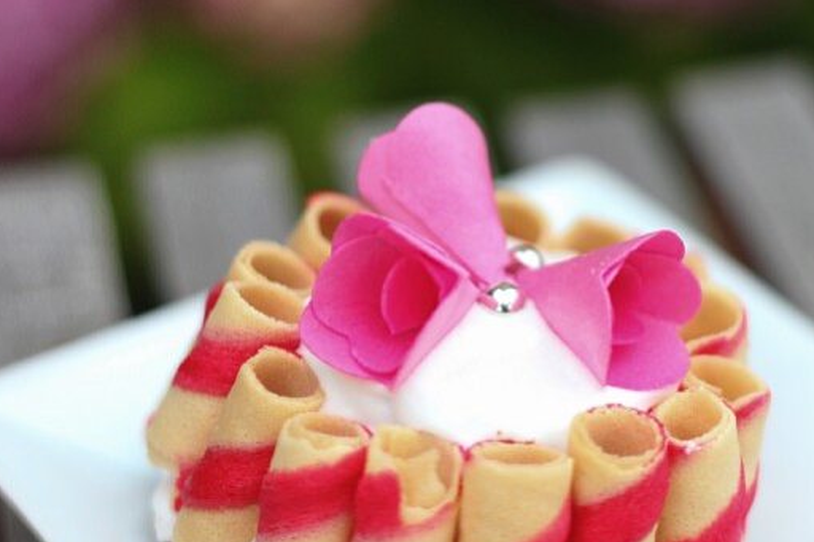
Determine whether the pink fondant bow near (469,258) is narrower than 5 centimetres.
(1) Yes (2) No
2
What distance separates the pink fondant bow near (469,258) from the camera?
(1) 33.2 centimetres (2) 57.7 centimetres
2
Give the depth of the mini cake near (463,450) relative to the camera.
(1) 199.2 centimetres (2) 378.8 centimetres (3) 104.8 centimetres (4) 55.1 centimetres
4
